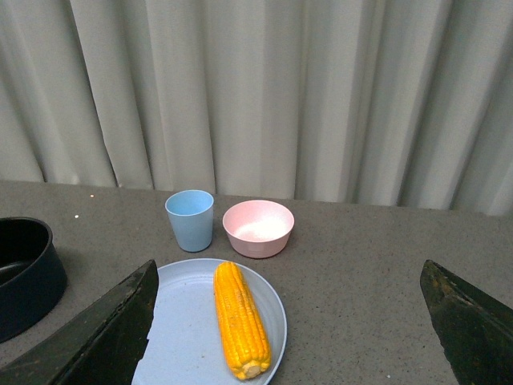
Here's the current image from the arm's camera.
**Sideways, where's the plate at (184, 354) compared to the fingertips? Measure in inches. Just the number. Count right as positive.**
-3.7

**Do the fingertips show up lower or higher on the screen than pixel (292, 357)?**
higher

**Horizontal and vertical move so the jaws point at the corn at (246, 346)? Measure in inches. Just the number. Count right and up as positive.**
-0.8, -9.1

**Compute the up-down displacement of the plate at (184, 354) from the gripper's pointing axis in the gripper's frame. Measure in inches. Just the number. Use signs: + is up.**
-11.0

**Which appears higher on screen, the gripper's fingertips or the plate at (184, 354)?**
the gripper's fingertips

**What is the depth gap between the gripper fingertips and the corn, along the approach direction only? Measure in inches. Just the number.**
5.2

